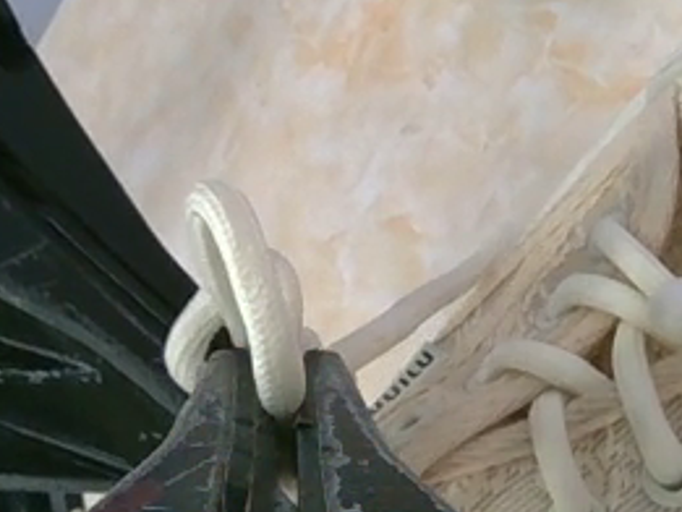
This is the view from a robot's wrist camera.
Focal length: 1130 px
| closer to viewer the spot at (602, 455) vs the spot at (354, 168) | the spot at (602, 455) |
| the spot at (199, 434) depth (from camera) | 0.109 meters |
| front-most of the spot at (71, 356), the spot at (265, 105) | the spot at (71, 356) |
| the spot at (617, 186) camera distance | 0.194 meters |
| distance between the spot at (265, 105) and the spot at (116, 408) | 0.268 meters |
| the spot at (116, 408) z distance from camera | 0.167 meters |
